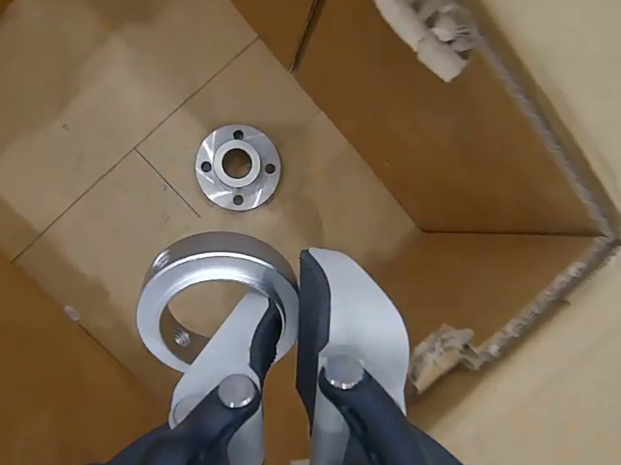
Question: How wide do my fingers need to spread to hold the small round metal disc at 259,147?
Answer: Around 2.2 inches.

Question: Find the distance between the small round metal disc at 259,147 and the camera.
Answer: Around 10.6 inches.

